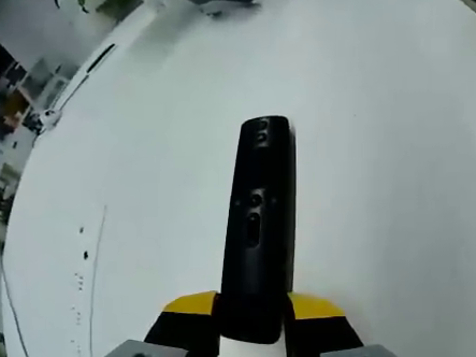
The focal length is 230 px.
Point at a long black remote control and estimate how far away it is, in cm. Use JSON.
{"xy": [249, 305], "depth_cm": 11.8}
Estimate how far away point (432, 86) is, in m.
0.16
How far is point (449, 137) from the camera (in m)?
0.14
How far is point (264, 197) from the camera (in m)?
0.15
